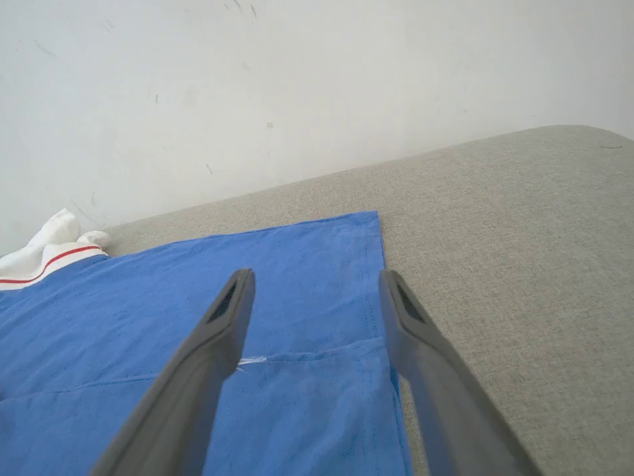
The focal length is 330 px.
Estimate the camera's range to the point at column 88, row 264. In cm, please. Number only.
33.7
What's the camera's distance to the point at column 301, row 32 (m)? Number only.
0.447
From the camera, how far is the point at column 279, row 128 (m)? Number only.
0.530
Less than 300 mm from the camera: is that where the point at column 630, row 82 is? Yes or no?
No
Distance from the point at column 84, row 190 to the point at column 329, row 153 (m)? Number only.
0.447
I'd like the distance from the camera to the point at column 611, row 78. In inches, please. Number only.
19.9
